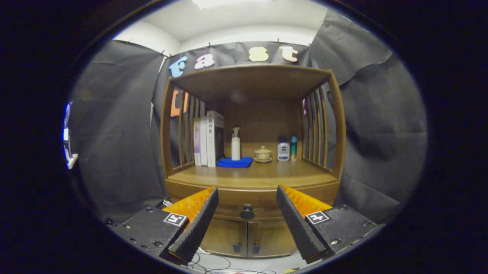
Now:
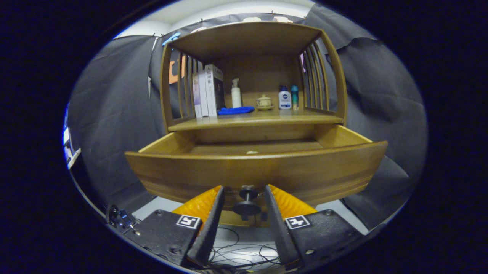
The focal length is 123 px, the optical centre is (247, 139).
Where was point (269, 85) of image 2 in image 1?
[269, 132]
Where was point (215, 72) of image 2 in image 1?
[217, 120]
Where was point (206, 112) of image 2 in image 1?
[205, 162]
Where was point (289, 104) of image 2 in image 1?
[287, 156]
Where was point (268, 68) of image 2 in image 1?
[270, 116]
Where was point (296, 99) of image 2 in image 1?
[295, 150]
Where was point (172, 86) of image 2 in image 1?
[174, 120]
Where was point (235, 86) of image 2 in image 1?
[235, 135]
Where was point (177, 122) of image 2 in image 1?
[176, 171]
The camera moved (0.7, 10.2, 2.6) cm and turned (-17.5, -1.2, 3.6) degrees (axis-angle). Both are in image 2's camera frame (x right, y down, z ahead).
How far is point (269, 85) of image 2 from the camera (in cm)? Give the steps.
Match in image 1: (269, 132)
Lens distortion: too large to triangulate
Depth ≈ 58.0 cm
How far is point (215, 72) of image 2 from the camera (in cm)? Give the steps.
Match in image 1: (217, 120)
Lens distortion: too large to triangulate
Depth ≈ 47.0 cm
